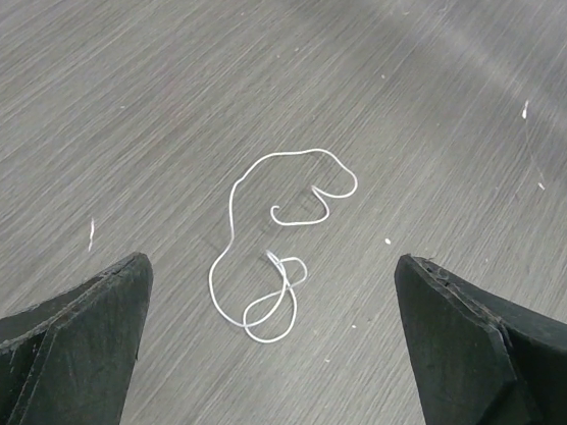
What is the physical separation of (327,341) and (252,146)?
0.577 ft

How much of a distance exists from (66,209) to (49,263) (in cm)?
4.2

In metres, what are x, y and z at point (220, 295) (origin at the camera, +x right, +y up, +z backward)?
(-0.048, -0.063, -0.338)

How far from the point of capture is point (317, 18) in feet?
1.478

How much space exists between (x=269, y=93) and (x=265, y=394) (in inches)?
10.18

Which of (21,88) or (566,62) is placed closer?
(21,88)

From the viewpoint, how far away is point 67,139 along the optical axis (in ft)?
1.161

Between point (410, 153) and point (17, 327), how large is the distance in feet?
1.259

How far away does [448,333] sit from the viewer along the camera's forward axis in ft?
0.346

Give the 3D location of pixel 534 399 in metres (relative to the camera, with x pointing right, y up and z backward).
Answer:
(0.041, -0.030, -0.071)

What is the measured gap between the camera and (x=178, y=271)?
338 millimetres

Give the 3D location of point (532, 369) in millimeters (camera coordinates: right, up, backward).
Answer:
(41, -26, -71)

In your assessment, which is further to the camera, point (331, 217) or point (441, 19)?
point (441, 19)

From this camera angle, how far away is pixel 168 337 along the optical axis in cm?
32.1

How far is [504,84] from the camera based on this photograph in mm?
476

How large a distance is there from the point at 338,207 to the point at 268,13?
21.2 centimetres

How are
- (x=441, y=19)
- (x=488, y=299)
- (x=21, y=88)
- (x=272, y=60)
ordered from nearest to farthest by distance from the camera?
1. (x=488, y=299)
2. (x=21, y=88)
3. (x=272, y=60)
4. (x=441, y=19)

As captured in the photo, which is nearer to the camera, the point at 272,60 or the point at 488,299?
the point at 488,299

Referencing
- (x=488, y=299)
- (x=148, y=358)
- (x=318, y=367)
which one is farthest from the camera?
(x=318, y=367)

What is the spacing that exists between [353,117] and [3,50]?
12.16 inches

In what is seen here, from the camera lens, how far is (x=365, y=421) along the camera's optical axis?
0.329m

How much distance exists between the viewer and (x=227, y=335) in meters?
0.330

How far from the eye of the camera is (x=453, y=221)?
0.404 m
